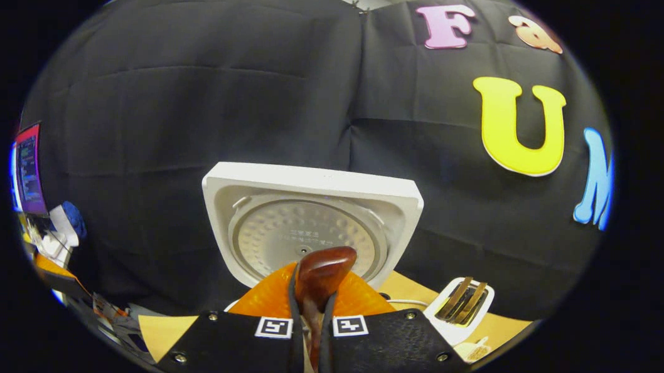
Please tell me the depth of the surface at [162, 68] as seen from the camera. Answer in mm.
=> ~349 mm
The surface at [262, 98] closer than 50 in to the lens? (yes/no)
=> Yes
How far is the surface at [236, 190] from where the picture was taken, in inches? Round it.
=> ~8 in
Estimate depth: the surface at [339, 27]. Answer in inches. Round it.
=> ~25 in
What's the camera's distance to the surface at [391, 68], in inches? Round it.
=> ~24 in
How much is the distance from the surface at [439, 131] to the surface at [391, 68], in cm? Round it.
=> ~33 cm
